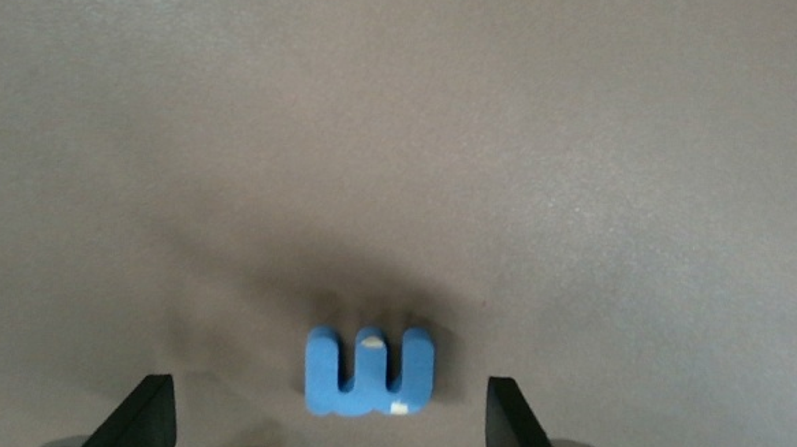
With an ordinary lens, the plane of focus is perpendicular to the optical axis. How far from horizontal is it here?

13 degrees.

